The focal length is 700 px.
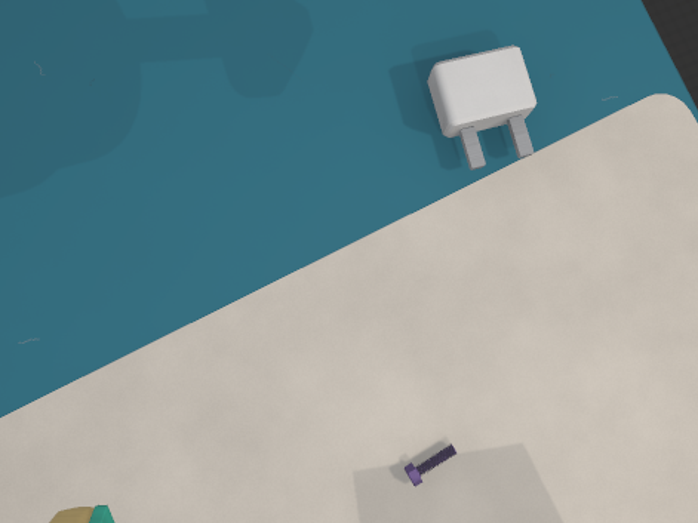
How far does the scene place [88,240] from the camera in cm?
29.9

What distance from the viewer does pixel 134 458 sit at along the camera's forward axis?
0.287 meters

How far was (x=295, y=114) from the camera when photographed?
310 mm

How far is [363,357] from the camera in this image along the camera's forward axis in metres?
0.295

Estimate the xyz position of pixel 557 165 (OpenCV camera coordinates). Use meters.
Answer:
(0.094, -0.043, 0.310)

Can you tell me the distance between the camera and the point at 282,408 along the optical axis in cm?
29.1

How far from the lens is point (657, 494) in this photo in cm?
29.2

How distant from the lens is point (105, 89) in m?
0.308

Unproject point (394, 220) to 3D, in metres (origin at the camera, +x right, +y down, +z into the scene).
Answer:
(0.020, -0.018, 0.304)

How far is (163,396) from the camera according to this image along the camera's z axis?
29.0 cm
